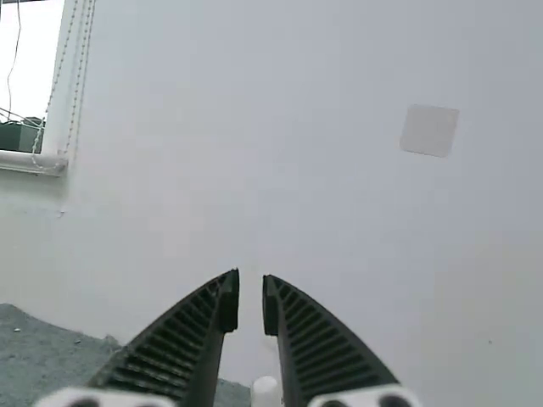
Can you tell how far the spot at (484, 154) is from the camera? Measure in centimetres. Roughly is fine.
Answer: 45 centimetres
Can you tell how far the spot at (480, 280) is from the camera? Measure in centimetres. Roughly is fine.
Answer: 44 centimetres
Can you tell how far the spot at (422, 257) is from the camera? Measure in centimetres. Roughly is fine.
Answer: 46 centimetres
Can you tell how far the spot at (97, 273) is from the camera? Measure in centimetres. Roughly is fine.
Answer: 61 centimetres
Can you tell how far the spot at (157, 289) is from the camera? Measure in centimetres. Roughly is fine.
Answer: 58 centimetres
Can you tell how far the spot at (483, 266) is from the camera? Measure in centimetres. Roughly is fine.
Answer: 44 centimetres
